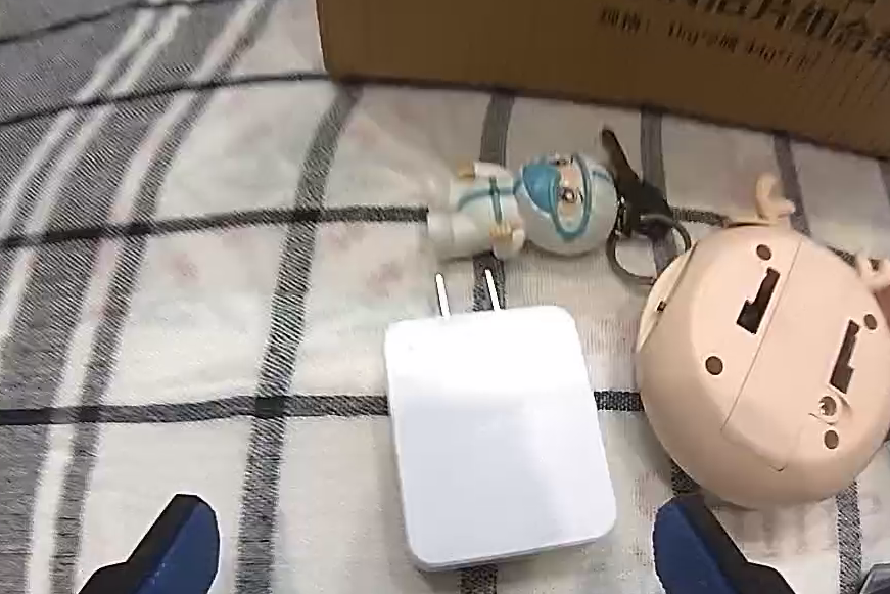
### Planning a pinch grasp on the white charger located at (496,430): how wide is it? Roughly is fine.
About 4 cm

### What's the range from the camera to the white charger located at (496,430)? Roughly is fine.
About 13 cm

